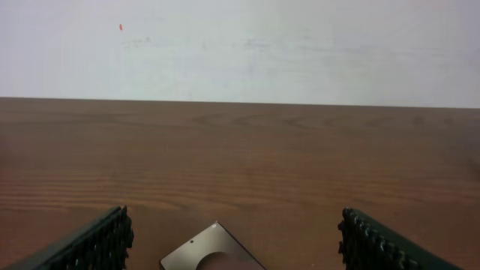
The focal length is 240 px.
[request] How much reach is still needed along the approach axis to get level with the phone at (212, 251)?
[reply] around 0.104 m
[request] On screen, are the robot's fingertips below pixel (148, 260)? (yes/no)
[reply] no
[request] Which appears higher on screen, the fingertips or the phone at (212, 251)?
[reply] the fingertips
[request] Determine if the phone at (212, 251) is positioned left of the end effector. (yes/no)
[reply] yes
